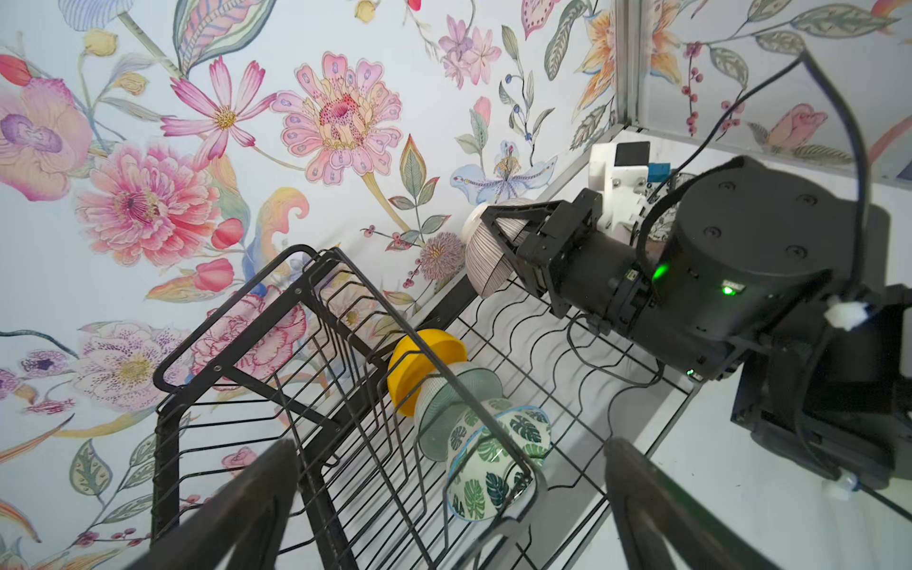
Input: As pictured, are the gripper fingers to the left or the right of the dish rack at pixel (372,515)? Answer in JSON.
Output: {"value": "right"}
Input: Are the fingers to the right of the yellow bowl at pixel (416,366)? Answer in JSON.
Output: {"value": true}
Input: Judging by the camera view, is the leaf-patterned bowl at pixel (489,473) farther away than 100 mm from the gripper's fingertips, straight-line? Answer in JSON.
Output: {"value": true}
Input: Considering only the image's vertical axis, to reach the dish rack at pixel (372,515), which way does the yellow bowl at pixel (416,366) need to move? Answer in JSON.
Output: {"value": "down"}
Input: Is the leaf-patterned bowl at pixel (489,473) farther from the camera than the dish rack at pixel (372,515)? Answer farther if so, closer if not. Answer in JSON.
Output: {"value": "closer"}
